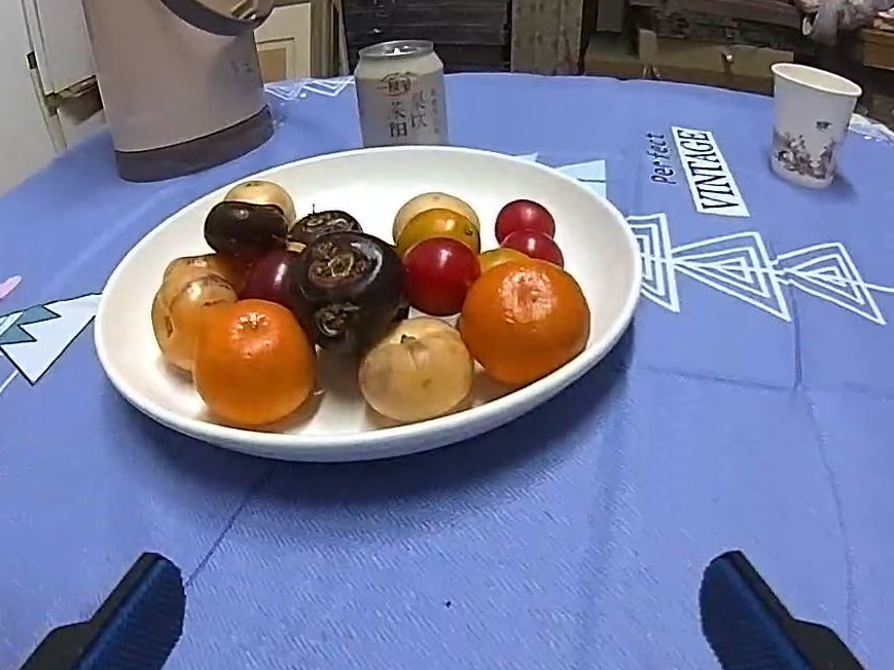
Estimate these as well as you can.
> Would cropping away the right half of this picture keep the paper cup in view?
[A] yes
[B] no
[B]
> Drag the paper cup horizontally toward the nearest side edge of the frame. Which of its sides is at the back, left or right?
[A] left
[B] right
[A]
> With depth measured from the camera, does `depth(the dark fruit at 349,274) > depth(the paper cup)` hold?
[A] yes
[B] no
[B]
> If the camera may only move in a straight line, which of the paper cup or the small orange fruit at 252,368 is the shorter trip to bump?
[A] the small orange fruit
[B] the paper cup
[A]
